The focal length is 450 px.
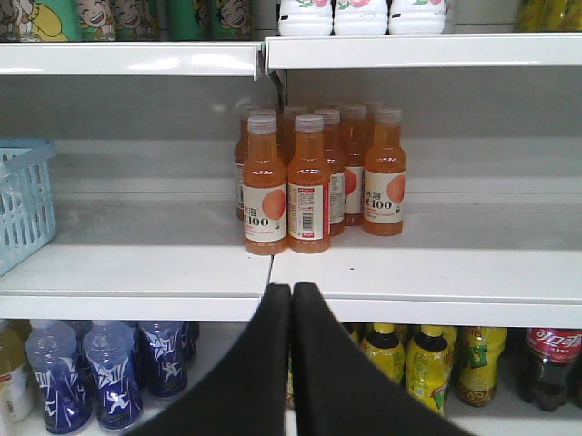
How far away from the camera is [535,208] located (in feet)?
2.687

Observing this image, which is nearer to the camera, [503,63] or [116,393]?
[503,63]

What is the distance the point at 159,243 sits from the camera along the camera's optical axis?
2.284ft

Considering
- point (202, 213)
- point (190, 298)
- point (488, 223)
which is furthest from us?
point (202, 213)

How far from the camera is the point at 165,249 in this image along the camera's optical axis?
679mm

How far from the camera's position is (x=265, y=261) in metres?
0.639

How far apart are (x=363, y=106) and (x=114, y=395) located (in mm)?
592

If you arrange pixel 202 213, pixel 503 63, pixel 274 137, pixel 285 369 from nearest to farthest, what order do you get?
pixel 285 369
pixel 503 63
pixel 274 137
pixel 202 213

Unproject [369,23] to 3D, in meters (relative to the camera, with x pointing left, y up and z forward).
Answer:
(-0.092, 0.207, 0.515)

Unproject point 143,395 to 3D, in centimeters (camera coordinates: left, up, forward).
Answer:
(25.1, -33.1, 78.6)

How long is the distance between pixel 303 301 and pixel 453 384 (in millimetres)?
788

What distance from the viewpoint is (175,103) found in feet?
2.710

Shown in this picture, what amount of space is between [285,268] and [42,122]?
0.564 meters

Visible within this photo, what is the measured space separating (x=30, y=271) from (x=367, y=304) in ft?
1.487

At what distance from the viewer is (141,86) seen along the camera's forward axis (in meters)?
0.819

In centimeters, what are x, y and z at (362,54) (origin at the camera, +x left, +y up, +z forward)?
(-7.2, 14.7, 44.2)

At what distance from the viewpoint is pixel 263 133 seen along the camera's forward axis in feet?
1.991

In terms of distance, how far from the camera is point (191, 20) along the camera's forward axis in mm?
724

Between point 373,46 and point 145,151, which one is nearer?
point 373,46

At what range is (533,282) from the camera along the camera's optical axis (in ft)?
1.892

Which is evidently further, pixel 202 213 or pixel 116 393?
pixel 202 213

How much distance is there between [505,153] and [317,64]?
1.722 feet

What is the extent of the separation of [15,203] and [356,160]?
1.609 ft
